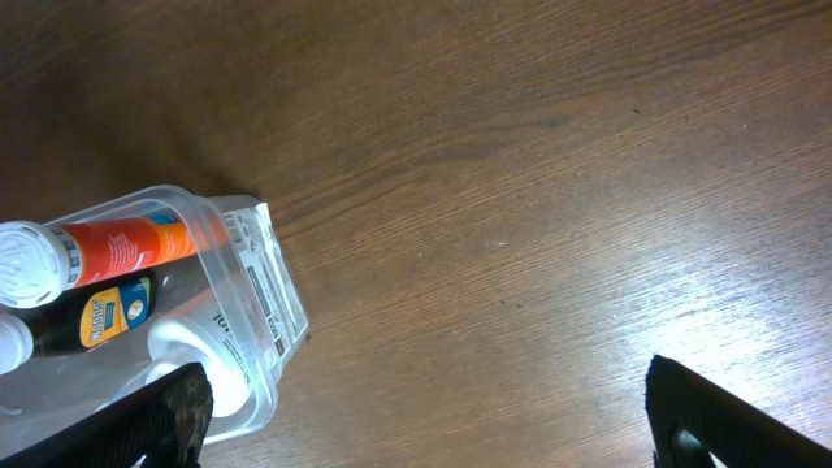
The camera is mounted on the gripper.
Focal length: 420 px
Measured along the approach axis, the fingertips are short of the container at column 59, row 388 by 0.18m.
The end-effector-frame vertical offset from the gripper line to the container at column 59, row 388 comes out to 0.18m down.
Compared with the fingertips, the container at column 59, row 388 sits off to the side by 0.29m to the left.
